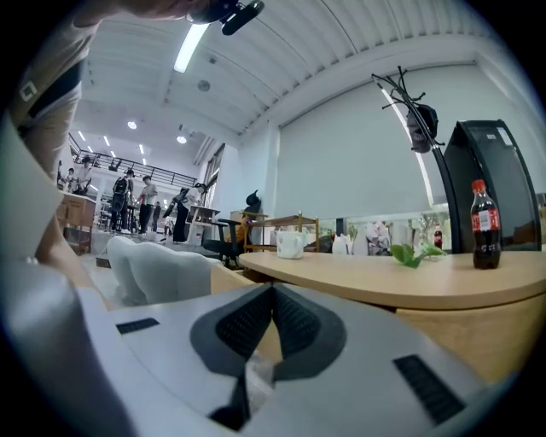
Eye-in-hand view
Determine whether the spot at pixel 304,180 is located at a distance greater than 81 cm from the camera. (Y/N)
Y
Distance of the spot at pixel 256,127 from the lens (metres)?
It's roughly 2.463 m from the lens.
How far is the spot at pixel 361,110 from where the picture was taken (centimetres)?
Roughly 115.0 cm from the viewpoint.
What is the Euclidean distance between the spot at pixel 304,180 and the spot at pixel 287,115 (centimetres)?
Approximately 146.4 cm.
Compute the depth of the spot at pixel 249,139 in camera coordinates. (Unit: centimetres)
Its depth is about 269.3 cm.
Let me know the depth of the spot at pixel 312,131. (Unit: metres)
1.677 m, roughly.
